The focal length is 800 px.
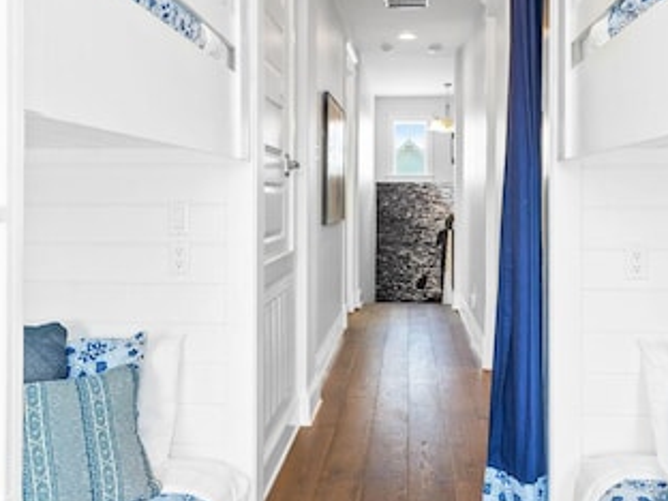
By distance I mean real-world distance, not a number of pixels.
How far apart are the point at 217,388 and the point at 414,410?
2.00 metres

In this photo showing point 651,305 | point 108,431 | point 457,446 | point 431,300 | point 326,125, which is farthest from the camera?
point 431,300

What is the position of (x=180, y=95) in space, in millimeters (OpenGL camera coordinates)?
(-346, 353, -1800)

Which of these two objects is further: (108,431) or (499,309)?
(499,309)

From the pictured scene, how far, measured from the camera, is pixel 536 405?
2.42 m

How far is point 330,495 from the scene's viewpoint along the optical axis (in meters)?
3.15

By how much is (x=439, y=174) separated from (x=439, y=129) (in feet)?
1.84

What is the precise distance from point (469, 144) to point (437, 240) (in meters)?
2.22

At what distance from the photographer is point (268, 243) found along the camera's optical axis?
11.1ft

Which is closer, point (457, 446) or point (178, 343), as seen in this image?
point (178, 343)

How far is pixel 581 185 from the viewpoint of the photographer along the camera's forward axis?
7.69 feet

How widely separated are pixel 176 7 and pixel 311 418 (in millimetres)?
2722

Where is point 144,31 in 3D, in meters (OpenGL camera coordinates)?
(-0.36, 0.42, -1.52)

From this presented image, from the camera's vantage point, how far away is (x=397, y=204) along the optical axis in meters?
8.85

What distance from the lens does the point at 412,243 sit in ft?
28.5

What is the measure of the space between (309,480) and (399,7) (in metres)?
3.43

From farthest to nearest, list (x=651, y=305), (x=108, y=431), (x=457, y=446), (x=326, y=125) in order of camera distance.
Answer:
1. (x=326, y=125)
2. (x=457, y=446)
3. (x=651, y=305)
4. (x=108, y=431)

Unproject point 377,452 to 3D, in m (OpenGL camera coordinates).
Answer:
(0.20, -0.89, -3.62)

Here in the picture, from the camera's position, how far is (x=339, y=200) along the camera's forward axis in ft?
19.1

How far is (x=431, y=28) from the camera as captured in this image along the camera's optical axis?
20.6 ft

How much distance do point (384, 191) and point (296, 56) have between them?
194 inches

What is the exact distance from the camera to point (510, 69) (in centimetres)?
251

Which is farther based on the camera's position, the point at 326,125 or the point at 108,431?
the point at 326,125
